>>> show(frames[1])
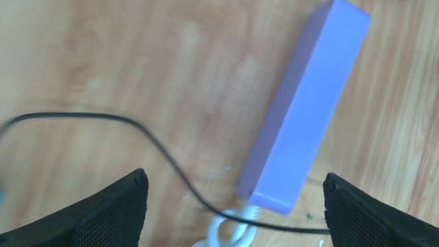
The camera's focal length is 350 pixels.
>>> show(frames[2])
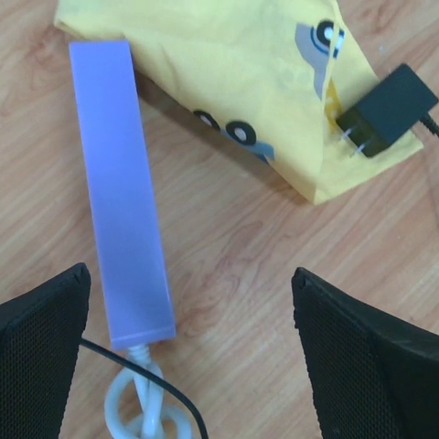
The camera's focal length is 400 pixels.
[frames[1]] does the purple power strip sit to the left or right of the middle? right
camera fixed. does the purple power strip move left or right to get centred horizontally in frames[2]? right
